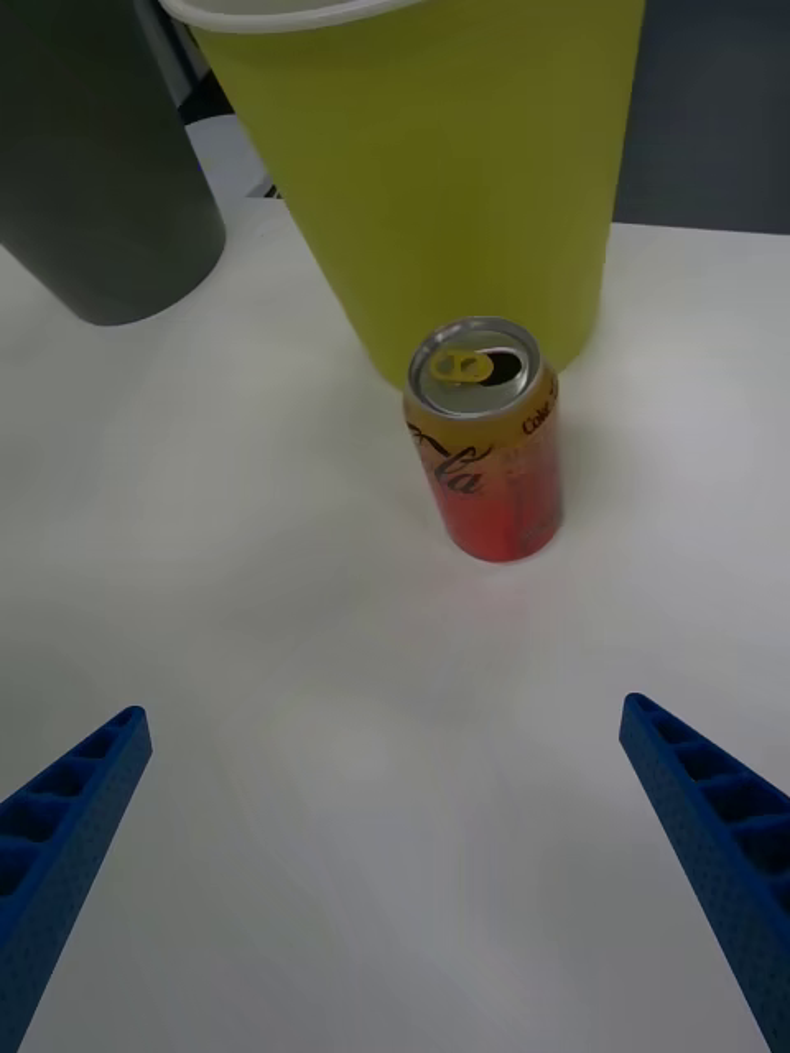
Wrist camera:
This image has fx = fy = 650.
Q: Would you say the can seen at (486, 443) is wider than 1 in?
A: yes
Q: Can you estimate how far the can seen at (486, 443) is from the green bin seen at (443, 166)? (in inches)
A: ~4.5 in
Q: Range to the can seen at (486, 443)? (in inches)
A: ~9.8 in
